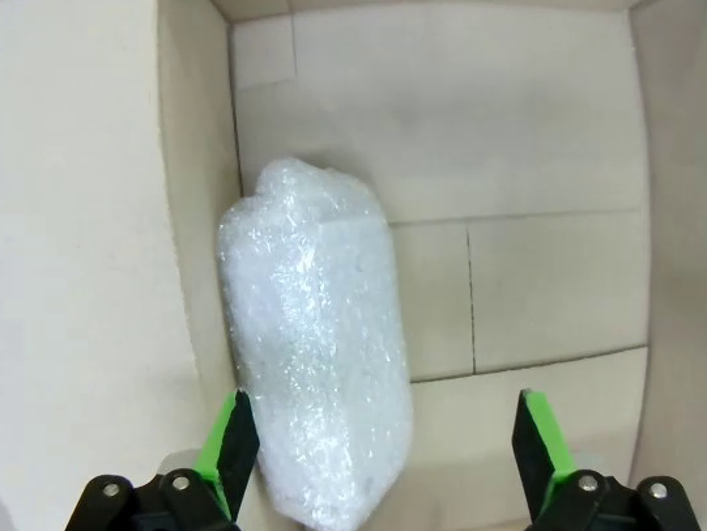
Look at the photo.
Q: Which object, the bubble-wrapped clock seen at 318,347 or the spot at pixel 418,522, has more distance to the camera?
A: The spot at pixel 418,522 is the farther one.
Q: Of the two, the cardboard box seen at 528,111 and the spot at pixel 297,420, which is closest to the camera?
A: It's the spot at pixel 297,420.
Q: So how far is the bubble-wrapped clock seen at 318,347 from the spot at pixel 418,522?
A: Roughly 19cm in a straight line.
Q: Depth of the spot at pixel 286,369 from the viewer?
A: It's 19cm away.
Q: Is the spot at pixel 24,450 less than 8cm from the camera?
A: no
